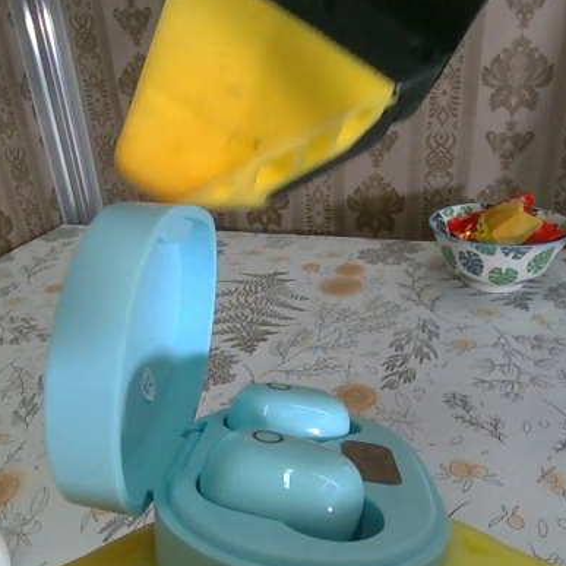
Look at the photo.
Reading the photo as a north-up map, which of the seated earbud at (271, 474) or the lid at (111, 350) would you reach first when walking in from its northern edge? the lid
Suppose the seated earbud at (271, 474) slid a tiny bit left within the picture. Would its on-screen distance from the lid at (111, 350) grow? no
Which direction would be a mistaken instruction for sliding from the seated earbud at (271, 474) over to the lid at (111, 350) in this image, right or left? right
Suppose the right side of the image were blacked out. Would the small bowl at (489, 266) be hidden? yes
